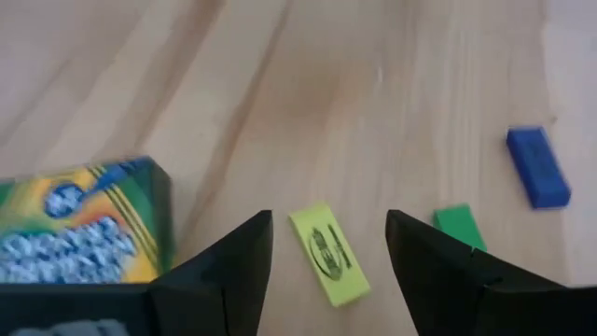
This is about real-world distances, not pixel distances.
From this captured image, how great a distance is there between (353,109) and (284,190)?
67 mm

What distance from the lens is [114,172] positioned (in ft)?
0.430

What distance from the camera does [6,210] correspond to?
121 millimetres

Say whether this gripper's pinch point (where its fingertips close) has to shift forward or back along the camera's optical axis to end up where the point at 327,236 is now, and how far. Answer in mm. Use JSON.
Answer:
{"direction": "forward", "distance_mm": 37}

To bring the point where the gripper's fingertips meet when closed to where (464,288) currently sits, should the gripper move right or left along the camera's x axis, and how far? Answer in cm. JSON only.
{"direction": "right", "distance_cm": 2.4}

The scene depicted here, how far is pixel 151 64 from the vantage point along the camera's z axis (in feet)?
0.621

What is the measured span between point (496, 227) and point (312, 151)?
107 mm

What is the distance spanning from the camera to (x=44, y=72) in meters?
0.181

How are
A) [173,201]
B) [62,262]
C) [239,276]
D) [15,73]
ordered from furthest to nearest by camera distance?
1. [15,73]
2. [173,201]
3. [62,262]
4. [239,276]

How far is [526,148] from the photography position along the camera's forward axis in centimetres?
17.6

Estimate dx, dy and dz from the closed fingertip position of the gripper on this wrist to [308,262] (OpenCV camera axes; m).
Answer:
(-0.007, 0.027, 0.038)

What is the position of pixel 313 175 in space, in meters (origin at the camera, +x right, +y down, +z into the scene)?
(0.007, 0.003, 0.166)

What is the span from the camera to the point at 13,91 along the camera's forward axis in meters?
0.175

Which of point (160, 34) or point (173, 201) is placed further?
point (160, 34)

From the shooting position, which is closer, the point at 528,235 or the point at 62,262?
the point at 62,262

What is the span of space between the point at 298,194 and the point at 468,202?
0.094m

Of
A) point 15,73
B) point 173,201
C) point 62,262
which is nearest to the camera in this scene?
point 62,262

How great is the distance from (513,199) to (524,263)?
3.5 cm

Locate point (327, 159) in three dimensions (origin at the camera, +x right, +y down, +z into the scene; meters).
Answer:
(0.015, -0.006, 0.171)

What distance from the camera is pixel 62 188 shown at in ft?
0.416

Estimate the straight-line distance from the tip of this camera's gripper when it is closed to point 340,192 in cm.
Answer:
5.5

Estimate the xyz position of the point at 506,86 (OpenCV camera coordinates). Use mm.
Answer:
(139, -56, 203)

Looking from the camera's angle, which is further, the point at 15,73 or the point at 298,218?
the point at 15,73

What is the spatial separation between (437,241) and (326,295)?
7.8cm

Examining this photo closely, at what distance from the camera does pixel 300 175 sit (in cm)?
16.5

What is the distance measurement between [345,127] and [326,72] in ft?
0.140

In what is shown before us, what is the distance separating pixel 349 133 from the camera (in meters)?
0.179
